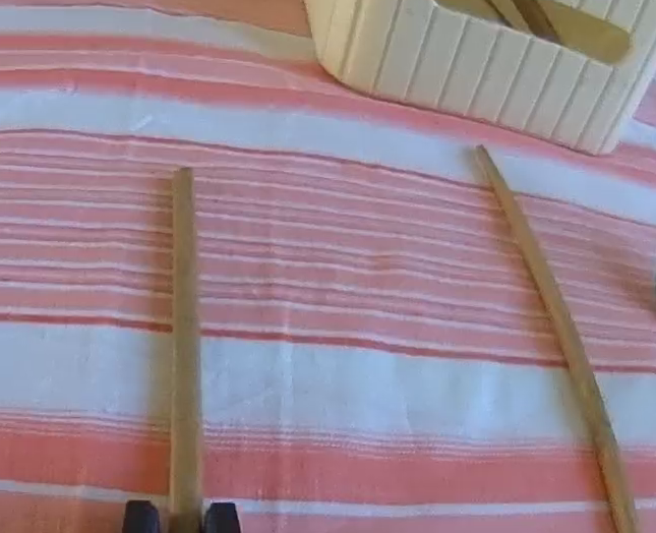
(1) What's the extra depth of the spot at [465, 311] beyond the spot at [147, 366]?
[A] 151 mm
[B] 80 mm
[C] 22 mm
[D] 42 mm
Solution: [D] 42 mm
(2) what is distance of the spot at [169, 474] to the camera
[A] 124 mm
[B] 241 mm
Solution: [A] 124 mm
(3) Checking: how far is the spot at [11, 475] from my camera right now?
[A] 1159 mm
[B] 112 mm
[C] 533 mm
[D] 245 mm
Solution: [B] 112 mm
(4) is the spot at [216, 116] closer than 140 mm to the camera
[A] No
[B] Yes
Solution: [A] No
(5) The spot at [465, 311] to the spot at [169, 474], how far?
[A] 21 mm
[B] 9 mm
[C] 45 mm
[D] 99 mm
Solution: [D] 99 mm
(6) What distance is the spot at [638, 1] from the camera at?
[A] 104 mm
[B] 228 mm
[C] 1094 mm
[D] 499 mm
Solution: [B] 228 mm
(7) Need depth of the spot at [280, 58] from the camera.
[A] 445 mm
[B] 159 mm
[C] 745 mm
[D] 266 mm
Solution: [D] 266 mm
